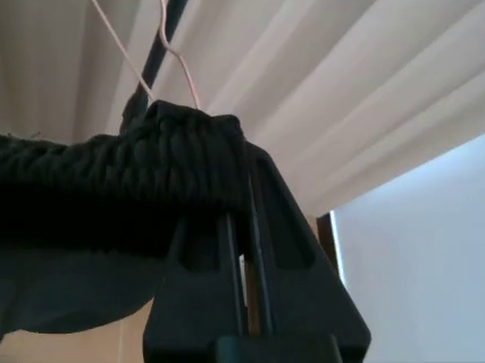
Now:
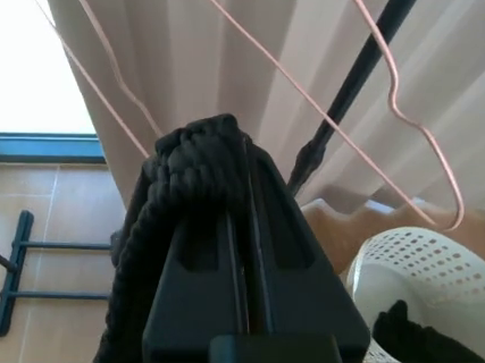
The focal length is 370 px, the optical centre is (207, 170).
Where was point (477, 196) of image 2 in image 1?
[304, 201]
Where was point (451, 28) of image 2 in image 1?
[282, 37]
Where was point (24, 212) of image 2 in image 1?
out of view
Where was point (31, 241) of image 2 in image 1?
out of view
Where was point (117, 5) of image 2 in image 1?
out of view
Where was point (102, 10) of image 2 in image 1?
out of view
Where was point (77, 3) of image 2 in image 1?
out of view
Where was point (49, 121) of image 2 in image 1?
out of view
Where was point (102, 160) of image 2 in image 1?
out of view
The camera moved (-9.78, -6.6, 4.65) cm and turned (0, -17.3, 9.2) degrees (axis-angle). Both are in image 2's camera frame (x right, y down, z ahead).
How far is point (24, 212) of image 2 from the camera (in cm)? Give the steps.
In image 1: out of view, so can't triangulate
Depth: about 130.1 cm
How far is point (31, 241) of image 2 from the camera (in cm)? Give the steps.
In image 1: out of view, so can't triangulate
Depth: about 127.7 cm
